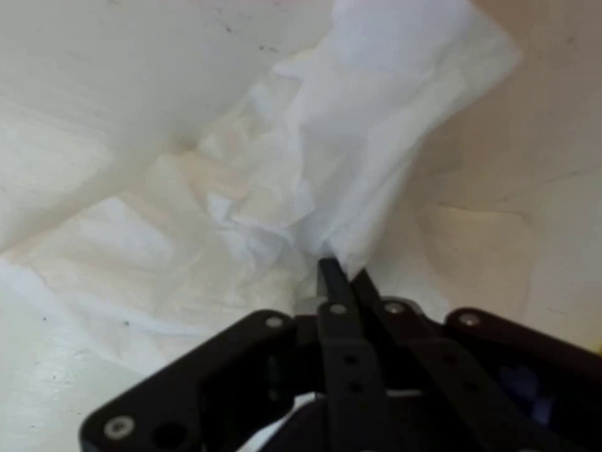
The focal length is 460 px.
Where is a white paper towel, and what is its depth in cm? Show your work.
Pixel: (195, 250)
Edge pixels: (86, 332), (494, 25)
Span in pixels = √((494 - 86)² + (332 - 25)²) = 511 px
Real span ≈ 17.9 cm
Depth = focal length × real span / span in pixels = 460 × 17.9 / 511 = 16.1 cm
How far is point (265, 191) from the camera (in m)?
0.159
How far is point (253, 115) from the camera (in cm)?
15.7
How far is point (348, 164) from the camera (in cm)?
15.3
